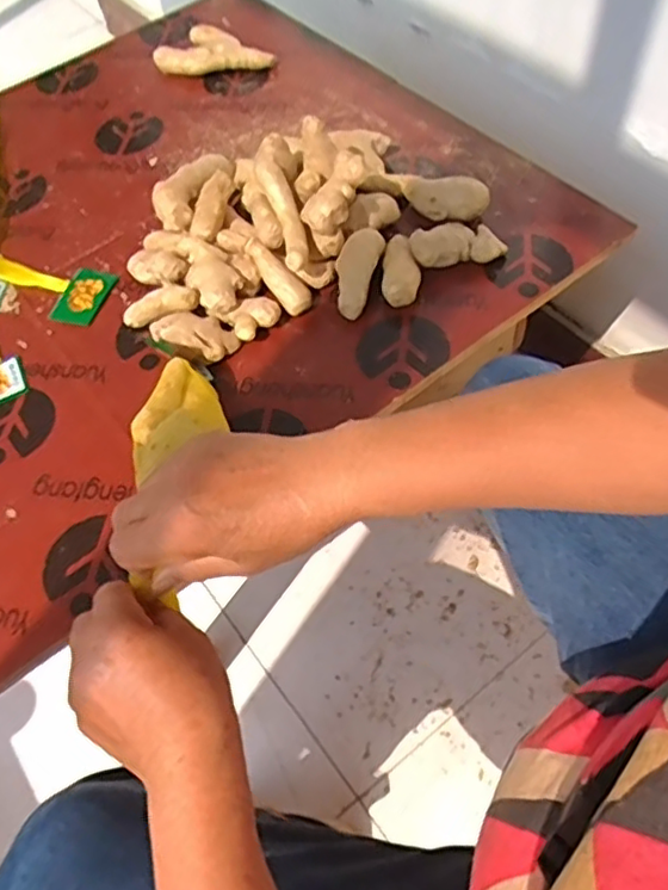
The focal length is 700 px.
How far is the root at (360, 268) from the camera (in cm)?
57.2
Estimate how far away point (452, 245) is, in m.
0.560
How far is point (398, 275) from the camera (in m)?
0.558
